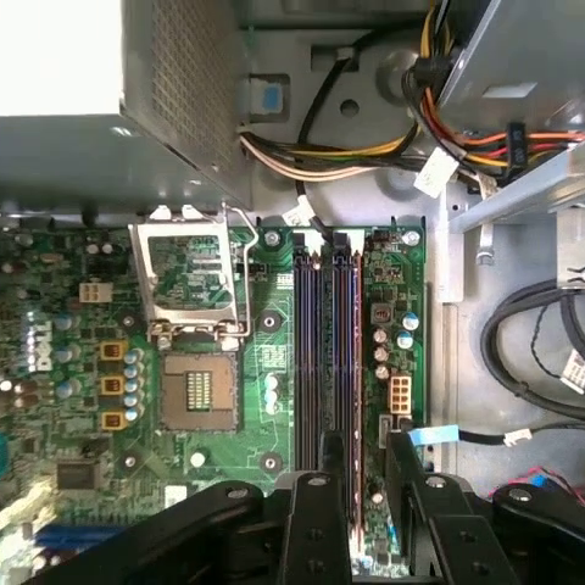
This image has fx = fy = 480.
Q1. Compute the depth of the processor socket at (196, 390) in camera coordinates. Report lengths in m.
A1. about 0.255 m

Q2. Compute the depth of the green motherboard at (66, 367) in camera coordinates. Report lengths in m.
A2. about 0.257 m

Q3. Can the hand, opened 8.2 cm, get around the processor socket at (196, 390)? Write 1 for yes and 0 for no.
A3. 1

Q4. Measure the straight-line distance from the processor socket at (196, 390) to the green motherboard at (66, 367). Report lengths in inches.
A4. about 2.8 in

